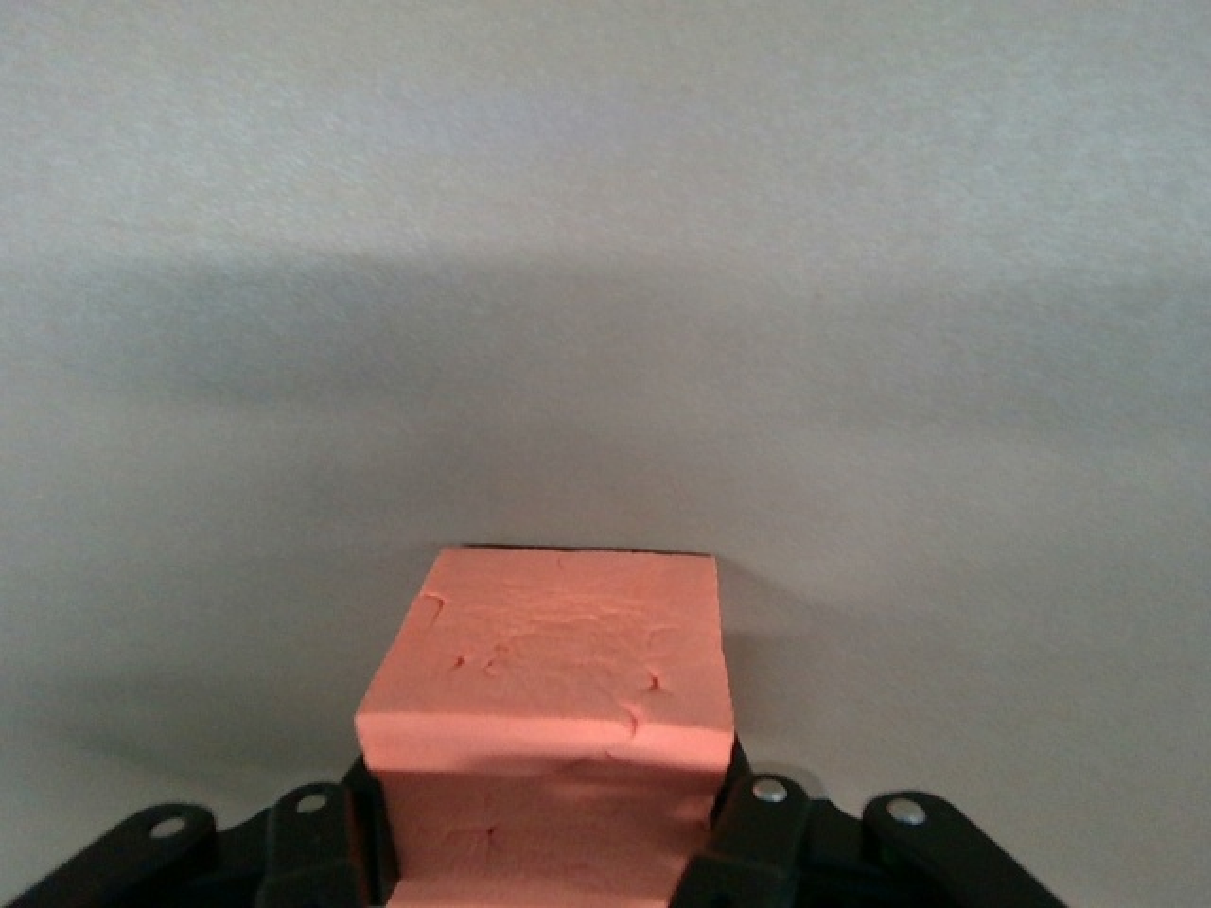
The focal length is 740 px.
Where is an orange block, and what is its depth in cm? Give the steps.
Pixel: (549, 729)
Endpoints: (358, 728), (733, 728)
Apparent size = 733 − 358 = 375 px
True size ≈ 5.9 cm
Depth = focal length × true size / apparent size = 740 × 5.9 / 375 = 11.6 cm
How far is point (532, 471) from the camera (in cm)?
16.3
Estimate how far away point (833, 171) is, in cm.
14.0
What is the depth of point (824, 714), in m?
0.172
